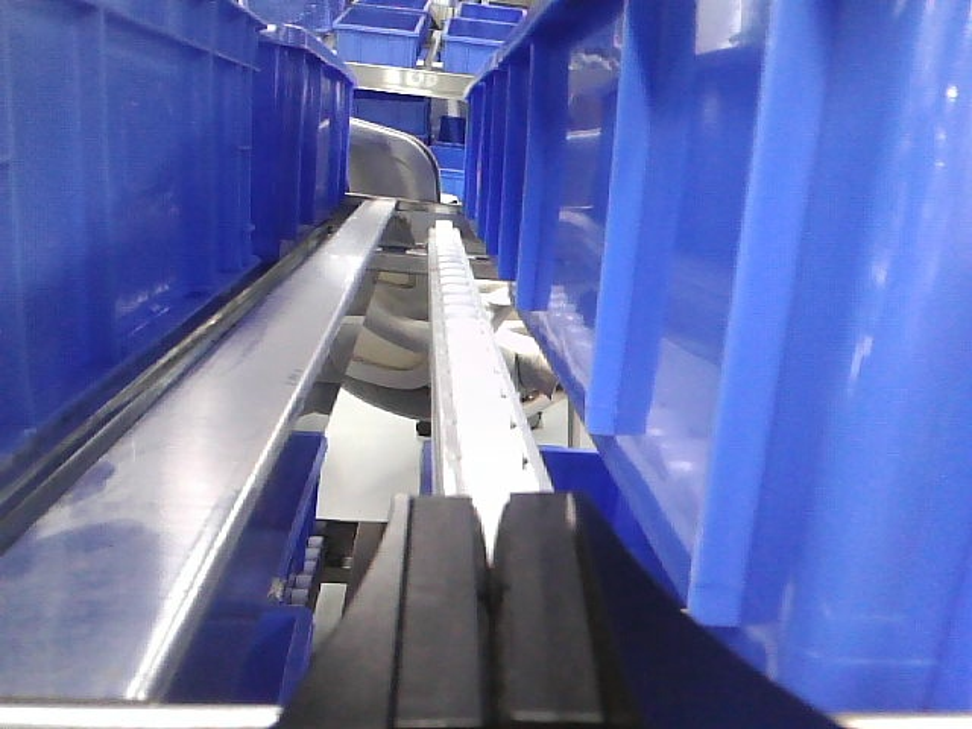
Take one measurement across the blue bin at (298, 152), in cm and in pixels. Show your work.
Physical size ≈ 17.9 cm
Edge pixels: (292, 242), (308, 32)
Apparent size = √((308 - 292)² + (242 - 32)²) = 211 px
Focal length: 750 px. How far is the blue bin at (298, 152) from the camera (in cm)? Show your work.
Depth = focal length · physical size / apparent size = 750 · 17.9 / 211 = 63.6 cm
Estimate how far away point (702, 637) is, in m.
0.077
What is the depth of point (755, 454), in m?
0.176
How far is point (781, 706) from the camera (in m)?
0.066
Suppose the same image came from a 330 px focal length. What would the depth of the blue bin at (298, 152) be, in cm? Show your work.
Depth = focal length · physical size / apparent size = 330 · 17.9 / 211 = 28.0 cm
